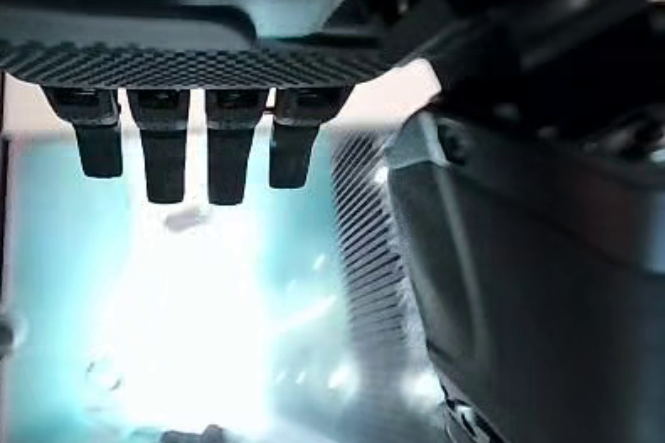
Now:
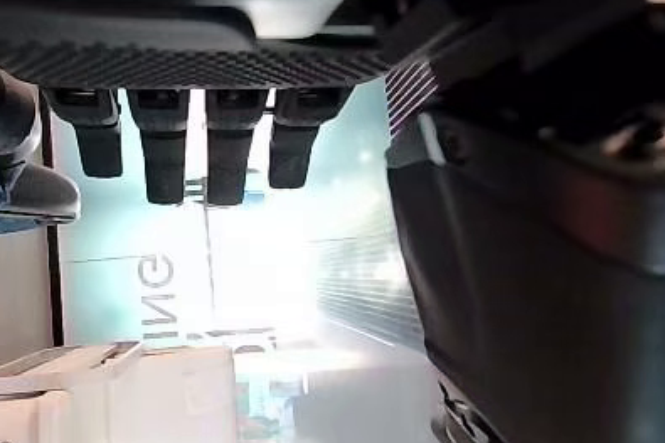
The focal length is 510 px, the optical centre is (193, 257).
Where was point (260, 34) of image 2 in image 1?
on the gripper
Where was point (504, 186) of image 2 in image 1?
on the gripper
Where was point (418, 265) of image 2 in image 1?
on the gripper
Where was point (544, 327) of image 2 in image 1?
on the gripper
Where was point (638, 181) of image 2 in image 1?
on the gripper
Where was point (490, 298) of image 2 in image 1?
on the gripper
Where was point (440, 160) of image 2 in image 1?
on the gripper
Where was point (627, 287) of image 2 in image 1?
on the gripper
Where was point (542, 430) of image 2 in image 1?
on the gripper
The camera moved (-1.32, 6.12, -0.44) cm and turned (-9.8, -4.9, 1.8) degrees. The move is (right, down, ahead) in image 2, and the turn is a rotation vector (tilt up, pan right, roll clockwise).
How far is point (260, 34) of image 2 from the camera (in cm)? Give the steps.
Match in image 1: it moves with the camera, so can't triangulate
Estimated depth: about 6.2 cm
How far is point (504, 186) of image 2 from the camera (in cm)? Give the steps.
Match in image 1: it moves with the camera, so can't triangulate
Estimated depth: about 5.9 cm
